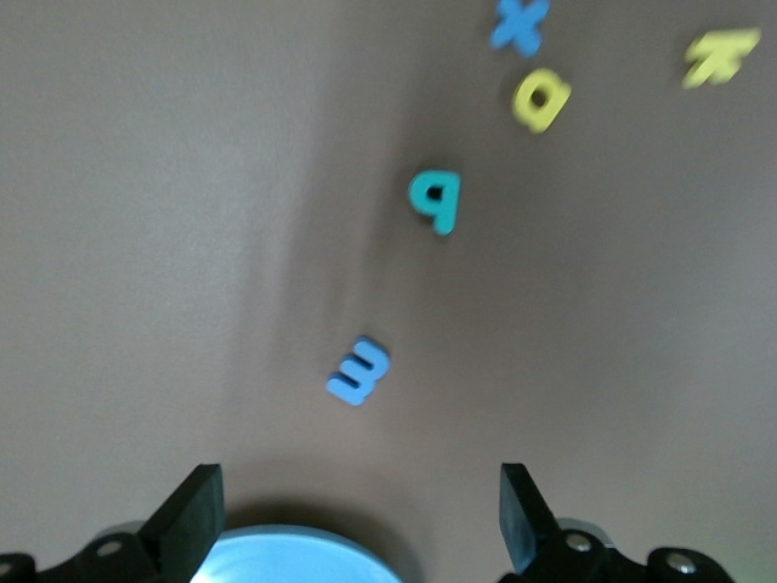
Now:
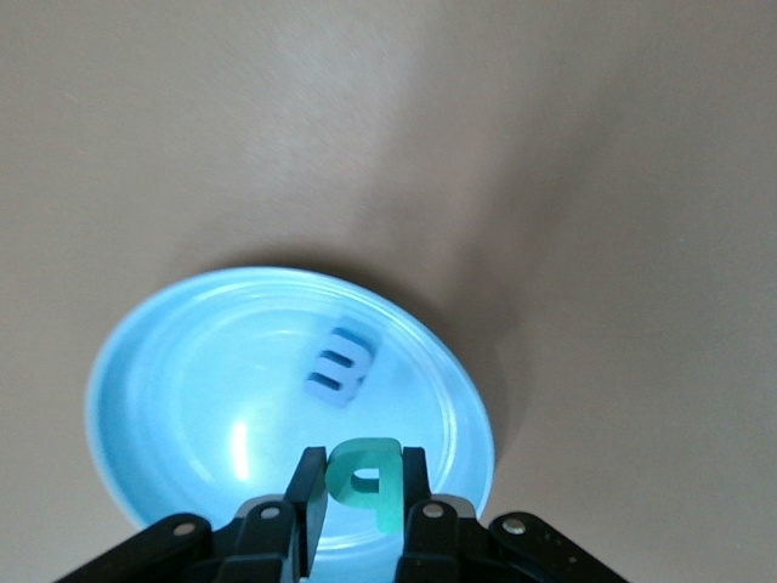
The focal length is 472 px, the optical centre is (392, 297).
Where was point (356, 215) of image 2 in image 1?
[290, 475]
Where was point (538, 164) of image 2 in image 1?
[407, 422]
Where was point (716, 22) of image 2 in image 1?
[495, 329]
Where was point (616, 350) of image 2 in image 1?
[486, 518]
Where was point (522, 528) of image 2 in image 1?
on the gripper
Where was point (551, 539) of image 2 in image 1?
on the gripper
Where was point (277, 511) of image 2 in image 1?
on the gripper
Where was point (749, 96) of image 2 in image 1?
[526, 363]
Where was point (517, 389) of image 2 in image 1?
[427, 557]
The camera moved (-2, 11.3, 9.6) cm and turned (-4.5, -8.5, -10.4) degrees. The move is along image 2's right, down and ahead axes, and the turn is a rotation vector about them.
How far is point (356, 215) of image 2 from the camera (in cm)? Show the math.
Match in image 1: (290, 475)
Lens distortion: small
Corrected for the turn = (290, 475) rotated by (4.5, 8.5, 10.4) degrees = (337, 416)
Parallax in y = 416 - 215 = 201 px
Pixels from centre = 416 - 297 = 119 px
Depth = (focal length · move down - pixels from centre · move ahead) / parallax = (472 · 11.3 - 119 · 9.6) / 201 = (5333.6 - 1142.4) / 201 = 4191.2 / 201 = 20.9 cm
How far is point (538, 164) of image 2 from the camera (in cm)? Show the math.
Match in image 1: (407, 422)
Lens distortion: small
Corrected for the turn = (407, 422) rotated by (4.5, 8.5, 10.4) degrees = (457, 391)
Parallax in y = 391 - 164 = 227 px
Pixels from centre = 391 - 297 = 94 px
Depth = (focal length · move down - pixels from centre · move ahead) / parallax = (472 · 11.3 - 94 · 9.6) / 227 = (5333.6 - 902.4) / 227 = 4431.2 / 227 = 19.5 cm
